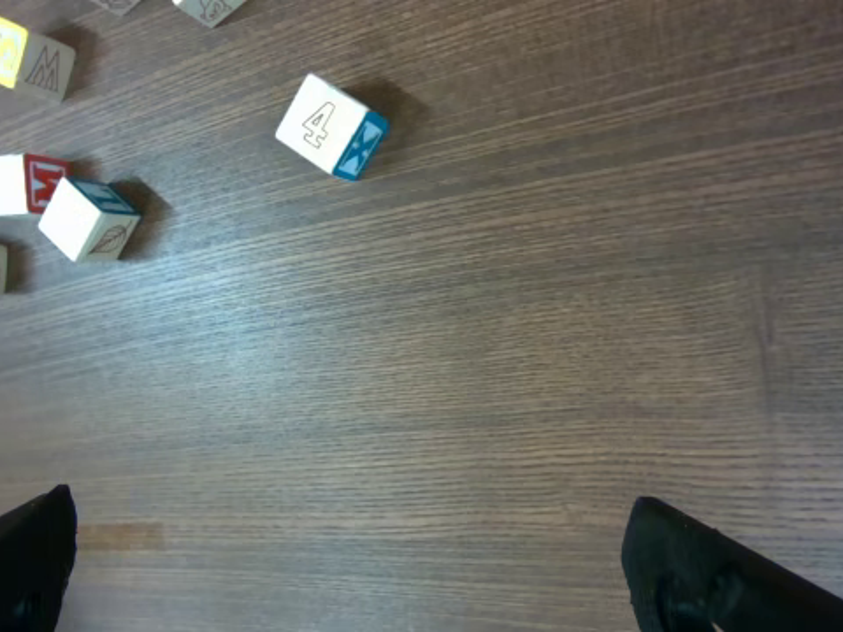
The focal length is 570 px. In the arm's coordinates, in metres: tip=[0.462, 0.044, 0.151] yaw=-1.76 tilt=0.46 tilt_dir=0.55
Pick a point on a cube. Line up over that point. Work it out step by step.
Cube: pixel (332, 130)
Going straight down, the gripper lands at: (468, 362)
Error right in the picture ≈ -0.052 m
Error up in the picture ≈ 0.095 m
Picture right, in the arm's axes = (cos(yaw), sin(yaw)) = (cos(-1.76), sin(-1.76)) = (-0.188, -0.982)
Picture up, in the arm's axes = (-sin(yaw), cos(yaw)) = (0.982, -0.188)
Move = error right * picture right + error up * picture up = -0.052 * (-0.188, -0.982) + 0.095 * (0.982, -0.188) = (0.103, 0.033) m
Target = tip + move = (0.462, 0.044) + (0.103, 0.033) = (0.565, 0.077) m
Distance to move = sqrt(0.103^2 + 0.033^2) = 0.108 m
Lined up to begin with (within 0.02 m)? 0.108 >= 0.02, so no
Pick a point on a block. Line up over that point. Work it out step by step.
Block: pixel (92, 220)
Going straight down, the gripper lands at: (468, 362)
Error right in the picture ≈ -0.176 m
Error up in the picture ≈ 0.062 m
Picture right, in the arm's axes = (cos(yaw), sin(yaw)) = (cos(-1.76), sin(-1.76)) = (-0.188, -0.982)
Picture up, in the arm's axes = (-sin(yaw), cos(yaw)) = (0.982, -0.188)
Move = error right * picture right + error up * picture up = -0.176 * (-0.188, -0.982) + 0.062 * (0.982, -0.188) = (0.094, 0.161) m
Target = tip + move = (0.462, 0.044) + (0.094, 0.161) = (0.556, 0.205) m
Distance to move = sqrt(0.094^2 + 0.161^2) = 0.186 m
Lined up to begin with (within 0.02 m)? 0.186 >= 0.02, so no
